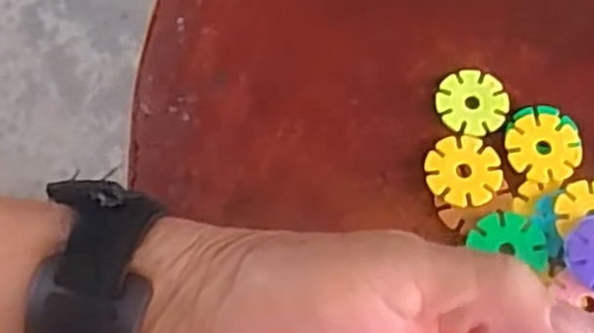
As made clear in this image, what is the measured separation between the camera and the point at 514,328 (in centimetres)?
19.1

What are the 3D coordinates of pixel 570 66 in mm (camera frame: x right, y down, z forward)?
(124, -46, 344)

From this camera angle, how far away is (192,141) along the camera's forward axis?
1.101 ft

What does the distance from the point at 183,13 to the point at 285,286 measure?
0.188m

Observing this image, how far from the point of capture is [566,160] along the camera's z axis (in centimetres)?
32.2

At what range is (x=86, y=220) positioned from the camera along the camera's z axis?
0.226m

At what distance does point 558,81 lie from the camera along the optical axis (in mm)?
341

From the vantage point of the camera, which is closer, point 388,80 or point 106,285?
point 106,285

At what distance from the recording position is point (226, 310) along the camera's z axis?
0.715 feet

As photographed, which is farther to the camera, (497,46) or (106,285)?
(497,46)

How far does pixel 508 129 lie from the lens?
0.329 meters

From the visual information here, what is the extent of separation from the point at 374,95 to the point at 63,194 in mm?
156

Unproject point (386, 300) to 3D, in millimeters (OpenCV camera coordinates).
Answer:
(23, 35, 199)

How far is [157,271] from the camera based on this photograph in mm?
224

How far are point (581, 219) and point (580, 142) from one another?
0.037 meters

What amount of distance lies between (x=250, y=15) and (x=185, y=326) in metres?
0.179

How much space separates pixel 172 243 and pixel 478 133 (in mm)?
160

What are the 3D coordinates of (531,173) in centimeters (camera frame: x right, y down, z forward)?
(10.0, 0.3, 32.1)

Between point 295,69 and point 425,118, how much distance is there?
0.062 meters

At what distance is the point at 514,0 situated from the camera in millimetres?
358
